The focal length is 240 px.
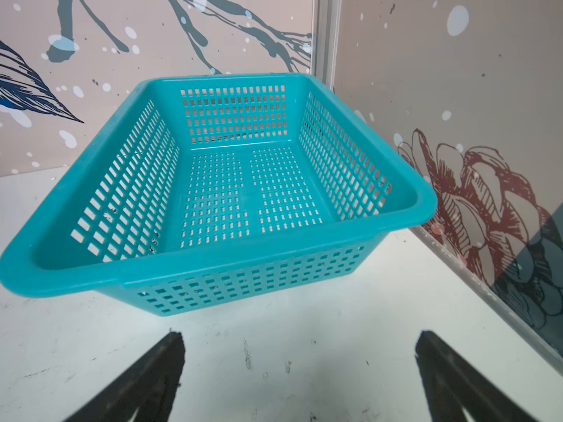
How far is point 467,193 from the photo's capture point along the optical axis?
261 millimetres

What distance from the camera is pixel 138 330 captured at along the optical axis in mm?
212

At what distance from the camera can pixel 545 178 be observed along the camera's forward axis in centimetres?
18.6

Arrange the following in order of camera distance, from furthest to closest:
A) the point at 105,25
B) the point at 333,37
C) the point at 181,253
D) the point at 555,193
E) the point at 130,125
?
the point at 333,37 → the point at 105,25 → the point at 130,125 → the point at 555,193 → the point at 181,253

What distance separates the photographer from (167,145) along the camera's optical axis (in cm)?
35.4

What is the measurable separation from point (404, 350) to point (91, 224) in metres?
0.26

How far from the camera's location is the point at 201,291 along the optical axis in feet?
0.60

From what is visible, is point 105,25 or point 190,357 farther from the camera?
point 105,25

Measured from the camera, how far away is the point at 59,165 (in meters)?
0.43

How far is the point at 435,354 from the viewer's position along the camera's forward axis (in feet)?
0.26

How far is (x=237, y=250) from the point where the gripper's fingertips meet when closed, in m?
0.06

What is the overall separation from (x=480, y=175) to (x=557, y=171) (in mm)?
64

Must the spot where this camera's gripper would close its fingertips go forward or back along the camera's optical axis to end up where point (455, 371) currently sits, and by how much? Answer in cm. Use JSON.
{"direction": "back", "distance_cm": 2.6}

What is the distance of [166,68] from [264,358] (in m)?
0.44

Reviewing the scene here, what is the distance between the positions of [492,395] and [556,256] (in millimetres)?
236

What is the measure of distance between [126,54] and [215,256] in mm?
415

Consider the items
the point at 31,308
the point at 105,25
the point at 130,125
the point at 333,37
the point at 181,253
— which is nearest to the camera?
the point at 181,253

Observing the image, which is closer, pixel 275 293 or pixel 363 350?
pixel 363 350

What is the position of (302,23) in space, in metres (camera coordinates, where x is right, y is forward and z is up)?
(0.041, 0.435, 0.326)

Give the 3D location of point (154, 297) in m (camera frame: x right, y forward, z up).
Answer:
(-0.087, 0.174, -0.056)

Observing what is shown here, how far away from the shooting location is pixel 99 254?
18.0cm

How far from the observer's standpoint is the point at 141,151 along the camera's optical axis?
28.0 centimetres

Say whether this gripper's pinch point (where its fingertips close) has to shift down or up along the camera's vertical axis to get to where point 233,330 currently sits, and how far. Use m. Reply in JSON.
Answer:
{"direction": "down", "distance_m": 0.046}

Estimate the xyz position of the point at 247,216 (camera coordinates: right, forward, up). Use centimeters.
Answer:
(-4.0, 30.1, -0.6)

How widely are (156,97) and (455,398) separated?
0.43 m

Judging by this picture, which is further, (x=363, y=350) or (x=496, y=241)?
(x=496, y=241)

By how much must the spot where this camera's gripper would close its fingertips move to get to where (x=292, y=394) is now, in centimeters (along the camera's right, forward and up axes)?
(0.1, 7.8, -7.4)
